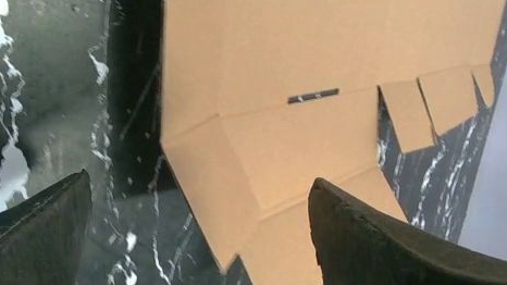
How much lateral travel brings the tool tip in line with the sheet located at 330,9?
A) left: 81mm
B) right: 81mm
B)

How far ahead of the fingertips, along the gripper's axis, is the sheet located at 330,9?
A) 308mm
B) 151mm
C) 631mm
B)

